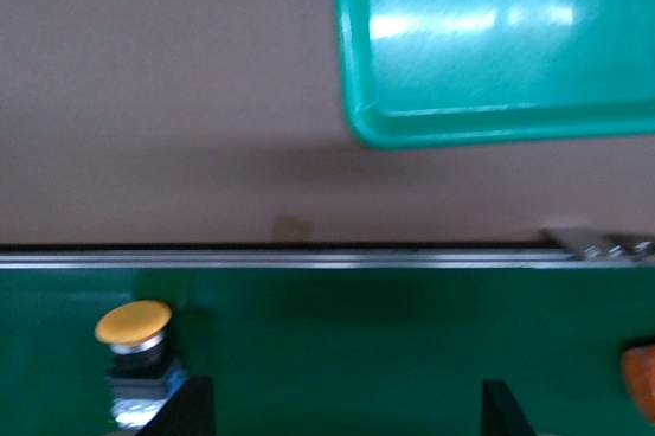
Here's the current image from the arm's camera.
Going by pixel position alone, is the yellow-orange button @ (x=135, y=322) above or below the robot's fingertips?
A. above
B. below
A
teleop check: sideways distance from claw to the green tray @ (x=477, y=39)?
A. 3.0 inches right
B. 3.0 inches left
A
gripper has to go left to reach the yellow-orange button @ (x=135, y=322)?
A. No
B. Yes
B
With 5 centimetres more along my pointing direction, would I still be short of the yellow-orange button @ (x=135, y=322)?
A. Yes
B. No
A
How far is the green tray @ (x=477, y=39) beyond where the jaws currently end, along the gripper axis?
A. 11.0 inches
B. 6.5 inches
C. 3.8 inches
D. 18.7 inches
B
